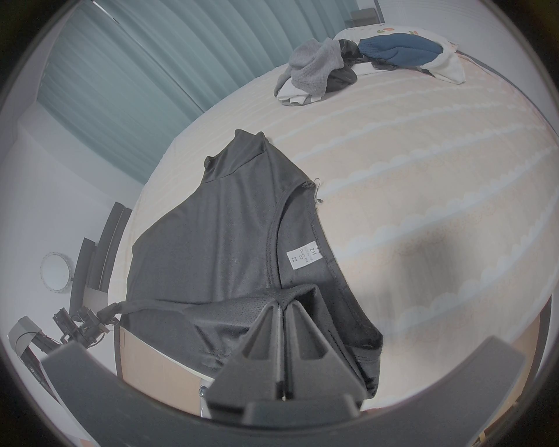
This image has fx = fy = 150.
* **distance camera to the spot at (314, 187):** 17.9 cm
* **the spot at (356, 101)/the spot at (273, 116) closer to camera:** The spot at (356, 101)
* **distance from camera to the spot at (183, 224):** 27.8 cm
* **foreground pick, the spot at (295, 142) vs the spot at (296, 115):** The spot at (295, 142)
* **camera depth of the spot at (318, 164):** 19.6 cm
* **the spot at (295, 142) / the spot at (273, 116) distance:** 15.3 cm
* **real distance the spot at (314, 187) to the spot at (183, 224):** 26.2 cm
